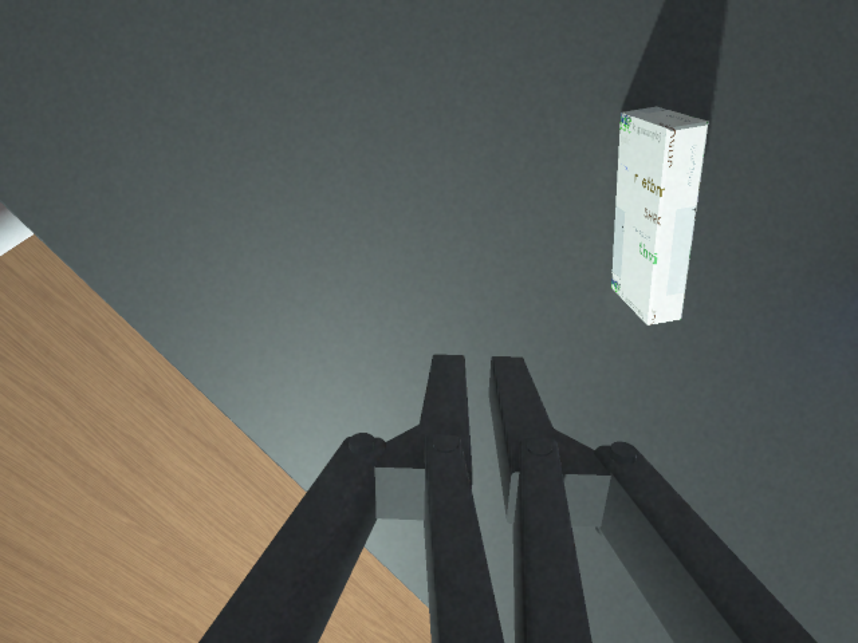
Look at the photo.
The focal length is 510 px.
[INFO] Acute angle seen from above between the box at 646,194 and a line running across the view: 82°
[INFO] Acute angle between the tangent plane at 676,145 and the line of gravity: 89°
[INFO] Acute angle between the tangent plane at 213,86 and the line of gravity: 90°
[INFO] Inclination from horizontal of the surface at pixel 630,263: 90°
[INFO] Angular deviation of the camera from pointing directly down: 31°
